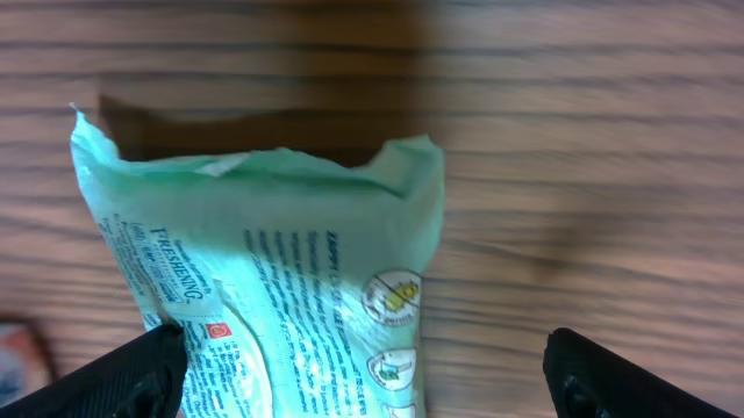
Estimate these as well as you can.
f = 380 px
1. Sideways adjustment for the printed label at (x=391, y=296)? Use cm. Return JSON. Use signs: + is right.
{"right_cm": 0.5}
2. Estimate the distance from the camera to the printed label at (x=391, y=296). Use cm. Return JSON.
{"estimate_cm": 8.0}
